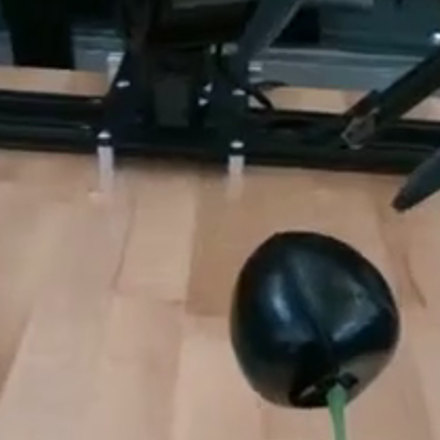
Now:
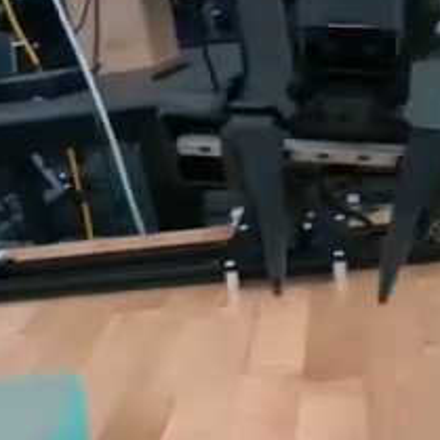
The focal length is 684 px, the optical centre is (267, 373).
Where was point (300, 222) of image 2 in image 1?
[195, 95]
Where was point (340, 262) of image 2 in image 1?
[237, 156]
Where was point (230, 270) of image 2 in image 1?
[104, 144]
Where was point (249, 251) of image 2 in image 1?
[129, 121]
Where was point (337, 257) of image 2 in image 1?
[235, 150]
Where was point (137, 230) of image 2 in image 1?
out of view
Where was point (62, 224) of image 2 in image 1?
out of view
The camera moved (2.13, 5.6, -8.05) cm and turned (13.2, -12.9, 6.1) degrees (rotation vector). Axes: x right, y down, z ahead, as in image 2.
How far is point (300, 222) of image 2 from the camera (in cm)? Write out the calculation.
Same point in image 1: (195, 95)
Lens distortion: small
Without the rotation = (195, 95) rotated by (-13.2, 12.9, -6.1) degrees = (330, 267)
Shift in y = 267 - 222 = 45 px
Pixels from centre = 267 - 373 = -106 px
Depth = (focal length * move down - pixels from centre * move ahead) / shift = (684 * 5.6 - (-106) * (-8.05)) / 45 = (3830.4 - 853.3) / 45 = 2977.1 / 45 = 66.2 cm
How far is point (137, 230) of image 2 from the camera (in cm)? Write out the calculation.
Same point in image 1: out of view, so can't triangulate
Estimated depth ≈ 103.8 cm
